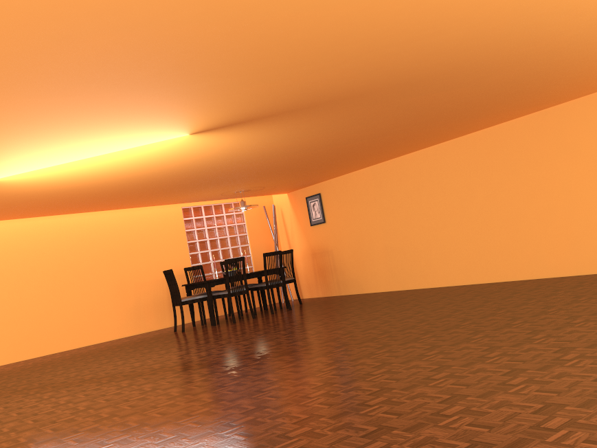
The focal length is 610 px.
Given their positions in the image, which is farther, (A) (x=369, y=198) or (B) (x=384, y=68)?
(A) (x=369, y=198)

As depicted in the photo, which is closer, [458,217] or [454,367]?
[454,367]

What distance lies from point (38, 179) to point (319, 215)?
4693mm

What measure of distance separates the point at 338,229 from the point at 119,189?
3480 millimetres

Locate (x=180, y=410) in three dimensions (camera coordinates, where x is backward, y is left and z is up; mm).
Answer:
(-3122, 604, -954)

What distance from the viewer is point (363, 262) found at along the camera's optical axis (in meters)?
8.58

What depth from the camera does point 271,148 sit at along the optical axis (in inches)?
225

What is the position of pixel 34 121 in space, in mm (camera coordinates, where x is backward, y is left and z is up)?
(-3585, 1538, 599)

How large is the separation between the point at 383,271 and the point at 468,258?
1.46m

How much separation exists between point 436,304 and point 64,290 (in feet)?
16.1

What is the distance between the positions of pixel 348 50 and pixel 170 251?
6242 millimetres

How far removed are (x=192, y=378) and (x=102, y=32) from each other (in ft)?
7.78

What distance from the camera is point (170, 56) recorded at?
2.92 m

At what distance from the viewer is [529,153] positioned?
6350mm

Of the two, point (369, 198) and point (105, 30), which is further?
point (369, 198)

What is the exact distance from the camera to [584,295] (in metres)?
4.59

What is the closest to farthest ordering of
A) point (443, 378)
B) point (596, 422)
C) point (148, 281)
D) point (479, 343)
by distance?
point (596, 422) < point (443, 378) < point (479, 343) < point (148, 281)

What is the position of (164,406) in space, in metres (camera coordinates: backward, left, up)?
(-3.30, 0.72, -0.98)

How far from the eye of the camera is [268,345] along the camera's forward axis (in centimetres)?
499

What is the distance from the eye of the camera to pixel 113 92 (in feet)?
10.8

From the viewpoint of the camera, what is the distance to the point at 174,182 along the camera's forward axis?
22.0 feet

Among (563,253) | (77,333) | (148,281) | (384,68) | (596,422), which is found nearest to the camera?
(596,422)

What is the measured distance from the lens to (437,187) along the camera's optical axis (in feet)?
24.2
